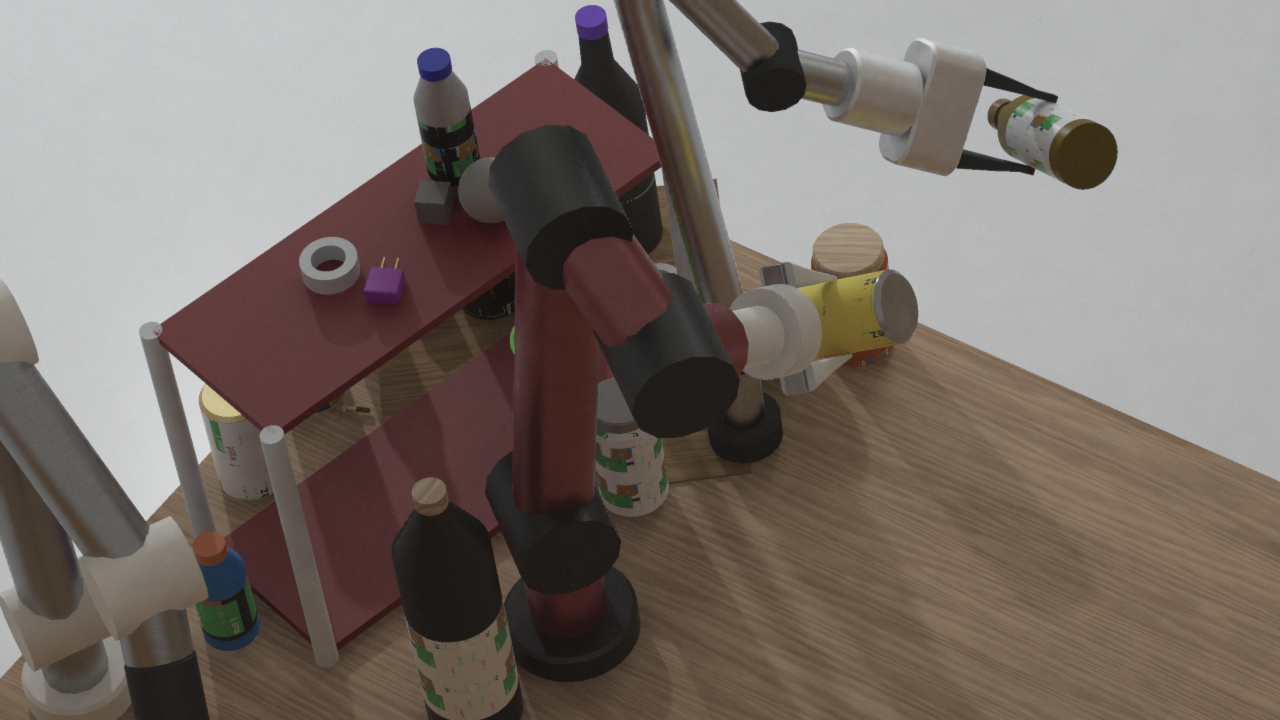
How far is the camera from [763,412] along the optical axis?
4.529m

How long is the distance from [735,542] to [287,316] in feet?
1.614

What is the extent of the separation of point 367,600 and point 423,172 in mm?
404

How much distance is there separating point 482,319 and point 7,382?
2.409ft

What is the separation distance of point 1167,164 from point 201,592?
2065mm

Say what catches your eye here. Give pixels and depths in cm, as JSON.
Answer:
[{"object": "can", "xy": [864, 312], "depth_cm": 420.2}, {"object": "plug", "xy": [384, 284], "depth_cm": 428.6}]

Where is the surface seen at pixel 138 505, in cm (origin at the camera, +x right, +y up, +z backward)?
(-58.9, -17.1, -566.2)

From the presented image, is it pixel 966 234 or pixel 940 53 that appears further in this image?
pixel 966 234

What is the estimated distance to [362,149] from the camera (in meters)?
6.012

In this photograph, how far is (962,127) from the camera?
13.944 ft

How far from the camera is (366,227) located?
435.8 cm

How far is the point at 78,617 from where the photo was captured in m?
4.329

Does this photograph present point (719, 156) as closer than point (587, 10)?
No

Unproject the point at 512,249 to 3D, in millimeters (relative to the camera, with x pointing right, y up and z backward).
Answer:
(-114, 99, -4321)

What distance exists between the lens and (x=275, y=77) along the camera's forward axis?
6.113 m

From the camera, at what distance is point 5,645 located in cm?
554.3

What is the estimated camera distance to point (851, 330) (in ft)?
13.829

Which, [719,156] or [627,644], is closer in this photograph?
[627,644]
